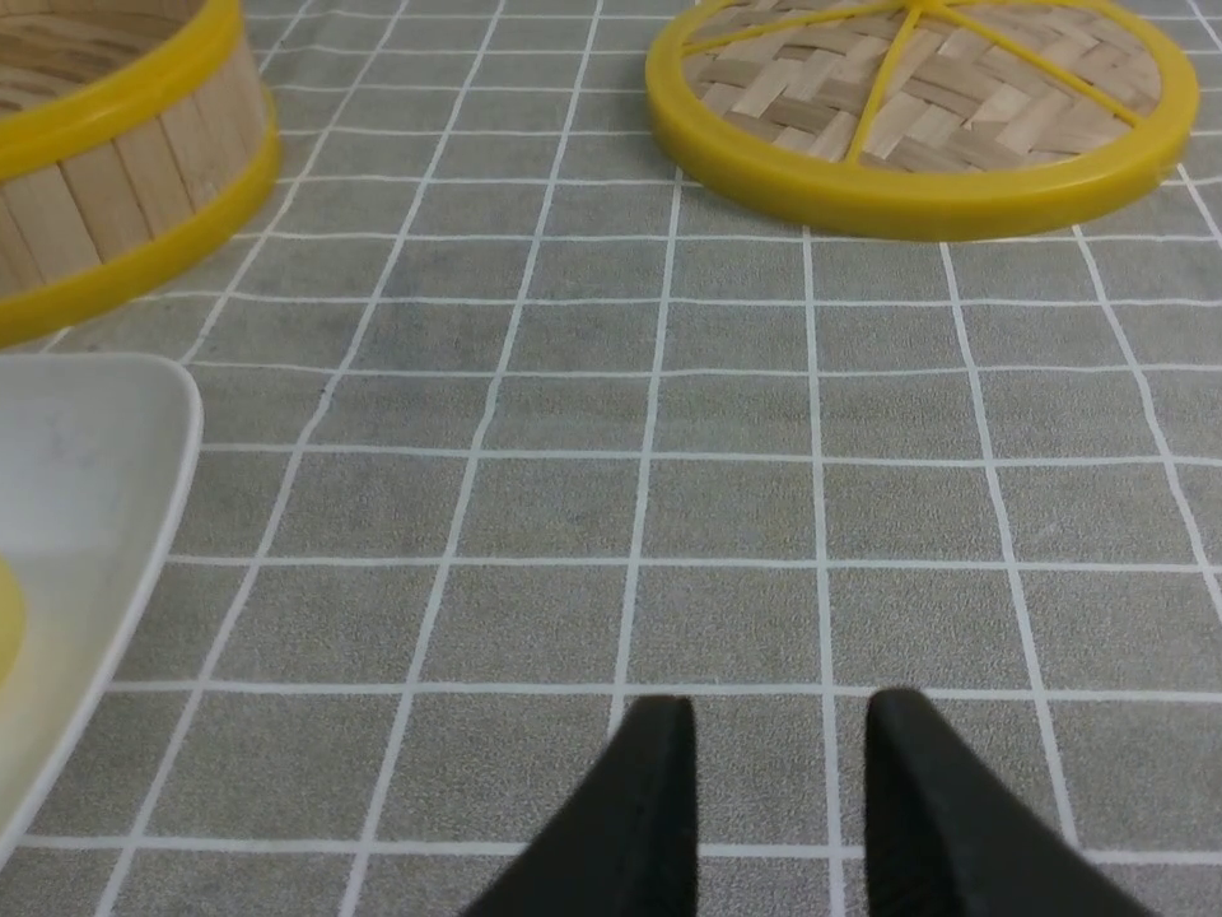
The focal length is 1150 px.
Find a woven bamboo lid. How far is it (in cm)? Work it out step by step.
Pixel: (1003, 87)
Opposite edges: (690, 86), (1161, 86)
Span in the image = 1161 - 690 = 471 px
Physical span ≈ 18.7 cm
Distance from the camera = focal length * physical span / span in the image = 1150 * 18.7 / 471 = 45.7 cm
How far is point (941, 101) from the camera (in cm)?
43.7
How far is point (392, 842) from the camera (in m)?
0.243
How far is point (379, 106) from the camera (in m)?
0.503
